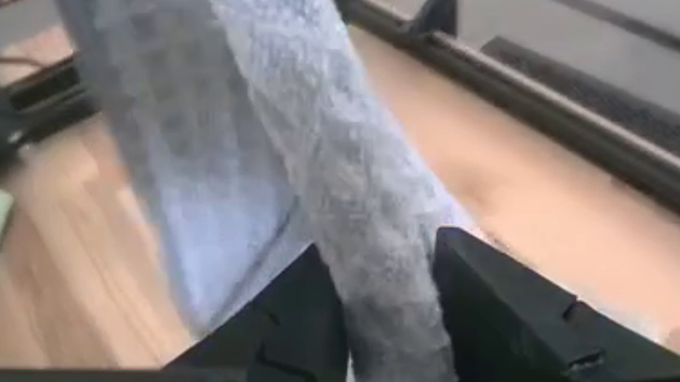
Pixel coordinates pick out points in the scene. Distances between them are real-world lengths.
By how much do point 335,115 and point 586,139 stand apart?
363mm

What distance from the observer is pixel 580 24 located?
1.937 metres

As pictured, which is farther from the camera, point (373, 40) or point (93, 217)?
point (373, 40)

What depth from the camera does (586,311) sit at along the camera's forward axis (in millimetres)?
73

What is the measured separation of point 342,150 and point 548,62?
914mm

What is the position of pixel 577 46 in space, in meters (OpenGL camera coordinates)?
(0.757, 0.462, -1.858)

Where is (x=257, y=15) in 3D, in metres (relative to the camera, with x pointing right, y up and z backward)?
(-0.014, 0.029, -0.096)

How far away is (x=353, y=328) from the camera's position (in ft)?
0.309

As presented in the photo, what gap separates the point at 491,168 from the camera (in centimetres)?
42.2

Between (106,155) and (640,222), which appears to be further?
(106,155)

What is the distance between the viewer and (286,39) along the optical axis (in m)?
0.096

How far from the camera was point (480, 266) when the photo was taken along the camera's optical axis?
8.8cm

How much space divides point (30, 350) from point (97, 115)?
222mm

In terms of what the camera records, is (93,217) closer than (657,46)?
Yes

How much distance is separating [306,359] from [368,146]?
42mm

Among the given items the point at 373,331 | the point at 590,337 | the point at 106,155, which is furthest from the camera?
the point at 106,155

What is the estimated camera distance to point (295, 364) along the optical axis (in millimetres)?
62

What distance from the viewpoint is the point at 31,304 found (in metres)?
0.388

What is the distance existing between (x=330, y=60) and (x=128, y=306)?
0.327 metres

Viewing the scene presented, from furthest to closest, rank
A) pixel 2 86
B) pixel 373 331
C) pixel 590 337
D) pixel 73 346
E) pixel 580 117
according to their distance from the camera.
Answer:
pixel 2 86 → pixel 580 117 → pixel 73 346 → pixel 373 331 → pixel 590 337

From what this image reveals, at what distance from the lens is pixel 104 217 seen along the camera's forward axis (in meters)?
0.433

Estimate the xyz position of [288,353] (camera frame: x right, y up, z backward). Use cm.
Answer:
(-0.5, -1.7, -6.3)

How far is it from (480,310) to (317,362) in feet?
0.089
